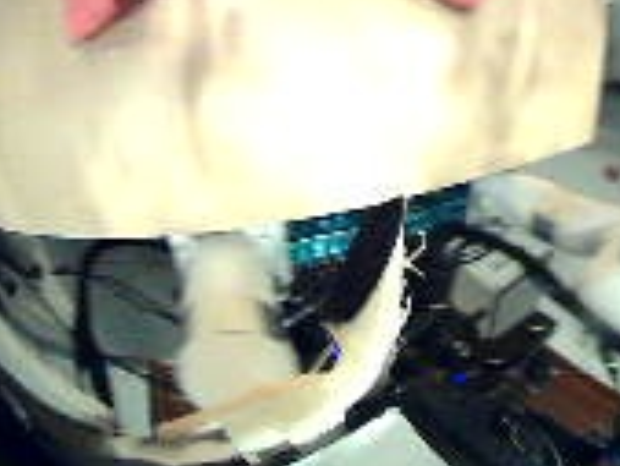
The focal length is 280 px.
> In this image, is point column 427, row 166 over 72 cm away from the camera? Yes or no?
no
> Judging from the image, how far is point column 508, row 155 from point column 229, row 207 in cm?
40.9
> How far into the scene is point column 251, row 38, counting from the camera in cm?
21.0
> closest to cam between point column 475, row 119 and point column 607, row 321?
point column 607, row 321
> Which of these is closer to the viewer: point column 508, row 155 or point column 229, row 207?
point column 229, row 207
